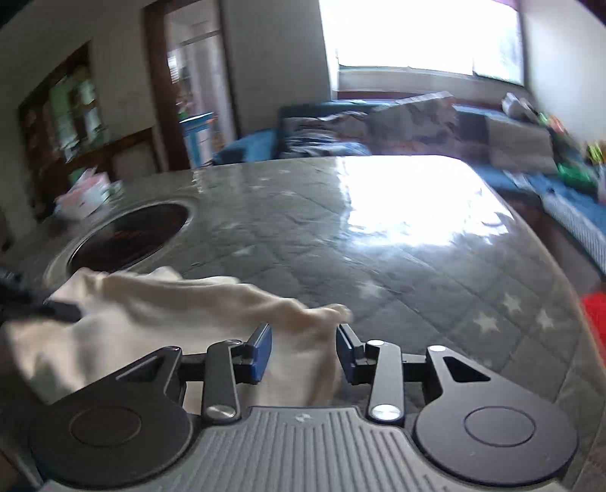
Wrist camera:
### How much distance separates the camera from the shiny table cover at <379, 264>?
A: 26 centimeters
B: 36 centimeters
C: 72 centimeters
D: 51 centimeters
A

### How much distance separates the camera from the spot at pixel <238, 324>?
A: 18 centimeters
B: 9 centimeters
A

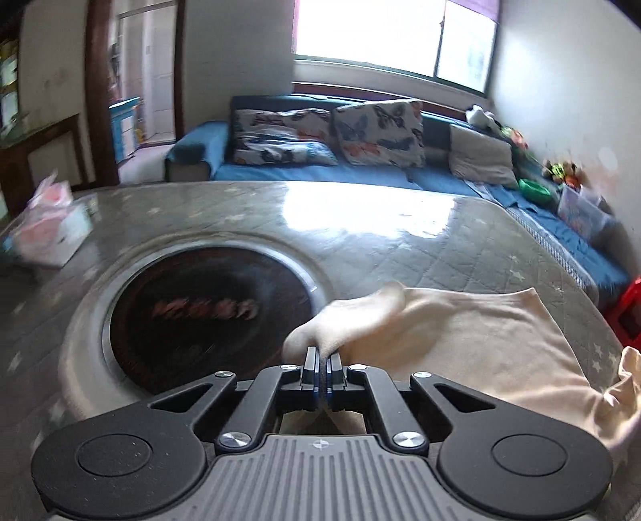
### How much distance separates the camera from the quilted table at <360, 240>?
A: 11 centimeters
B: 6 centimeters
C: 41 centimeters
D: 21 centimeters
C

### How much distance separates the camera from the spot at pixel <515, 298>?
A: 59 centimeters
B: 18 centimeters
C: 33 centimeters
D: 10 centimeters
C

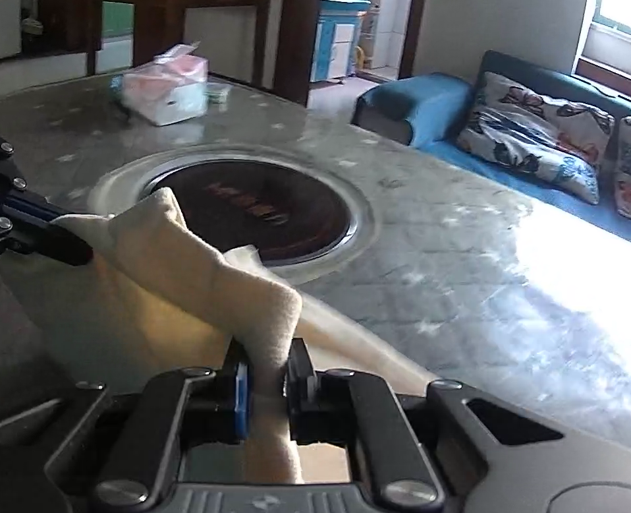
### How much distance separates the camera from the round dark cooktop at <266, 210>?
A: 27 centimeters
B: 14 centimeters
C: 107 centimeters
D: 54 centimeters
D

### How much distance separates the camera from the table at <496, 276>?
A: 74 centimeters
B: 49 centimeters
B

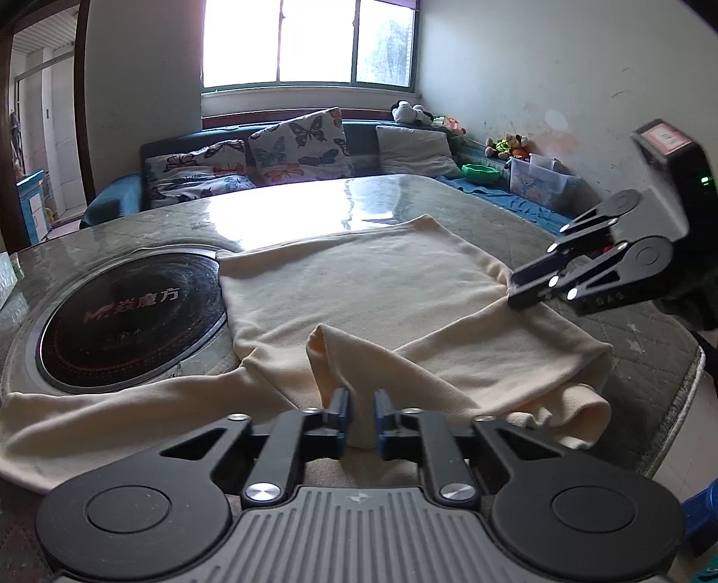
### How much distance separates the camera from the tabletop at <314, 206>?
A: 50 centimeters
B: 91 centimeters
A

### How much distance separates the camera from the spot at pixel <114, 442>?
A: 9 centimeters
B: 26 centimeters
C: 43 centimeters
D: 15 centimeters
D

